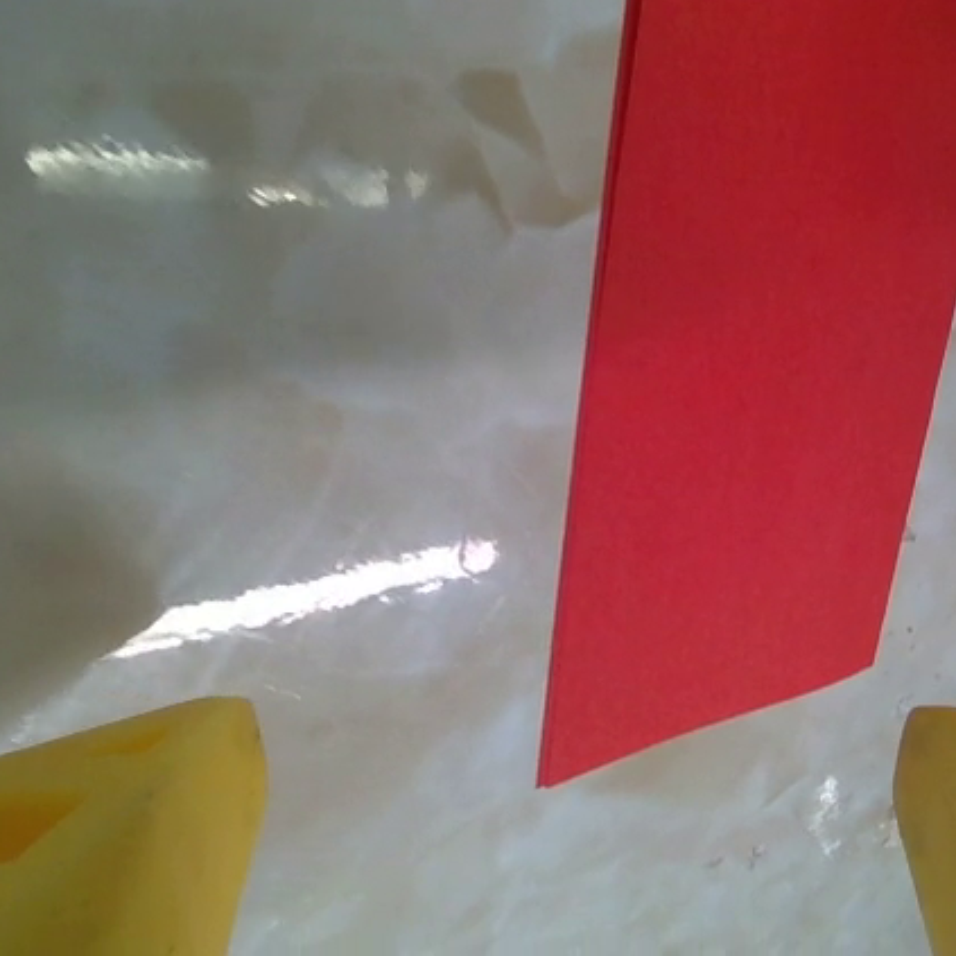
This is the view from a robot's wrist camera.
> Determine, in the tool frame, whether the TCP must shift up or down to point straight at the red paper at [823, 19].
Up.
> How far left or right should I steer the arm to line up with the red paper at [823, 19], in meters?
0.039 meters to the right.
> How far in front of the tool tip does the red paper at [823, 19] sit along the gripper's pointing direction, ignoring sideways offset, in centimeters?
9.0 centimeters.
